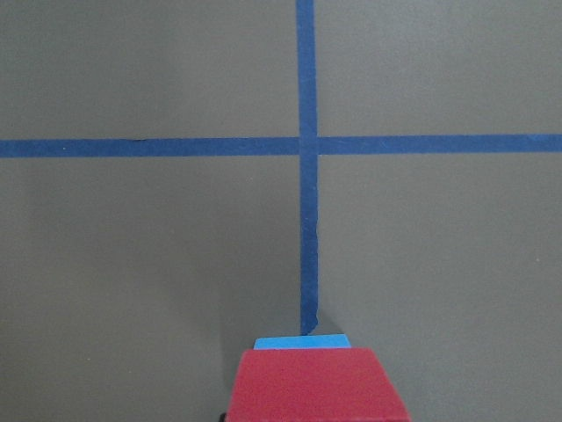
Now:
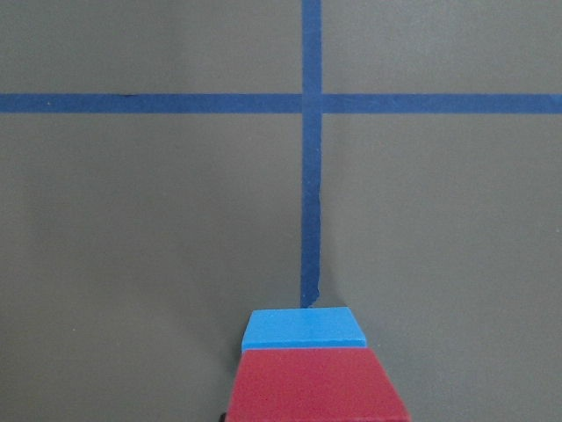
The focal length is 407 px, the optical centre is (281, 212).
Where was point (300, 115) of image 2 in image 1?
[298, 157]
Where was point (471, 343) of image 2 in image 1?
[461, 365]
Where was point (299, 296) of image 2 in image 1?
[299, 324]
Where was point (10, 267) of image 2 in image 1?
[29, 301]
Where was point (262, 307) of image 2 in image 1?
[264, 335]
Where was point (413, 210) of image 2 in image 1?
[403, 243]
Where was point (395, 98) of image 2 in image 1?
[385, 140]
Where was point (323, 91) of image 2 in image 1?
[318, 135]
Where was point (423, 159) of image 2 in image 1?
[412, 196]
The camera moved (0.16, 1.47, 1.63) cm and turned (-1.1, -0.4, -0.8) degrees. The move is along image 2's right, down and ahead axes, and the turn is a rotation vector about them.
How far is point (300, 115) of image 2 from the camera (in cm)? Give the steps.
Same point in image 1: (298, 157)
Lens distortion: small
With the camera's turn undone = (298, 157) rotated by (1.1, 0.4, 0.8) degrees = (302, 149)
Shift in y = 149 − 115 = 34 px
Pixels from centre = 149 − 212 = -63 px
Depth = (focal length × move down − pixels from centre × move ahead) / shift = (407 × 1.47 − (-63) × 1.63) / 34 = (598.29 − (-102.69)) / 34 = 700.98 / 34 = 20.6 cm
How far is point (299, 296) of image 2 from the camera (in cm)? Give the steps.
Same point in image 1: (299, 324)
Lens distortion: small
With the camera's turn undone = (299, 324) rotated by (1.1, 0.4, 0.8) degrees = (300, 316)
Shift in y = 316 − 296 = 20 px
Pixels from centre = 316 − 212 = 104 px
Depth = (focal length × move down − pixels from centre × move ahead) / shift = (407 × 1.47 − 104 × 1.63) / 20 = (598.29 − 169.52) / 20 = 428.77 / 20 = 21.4 cm
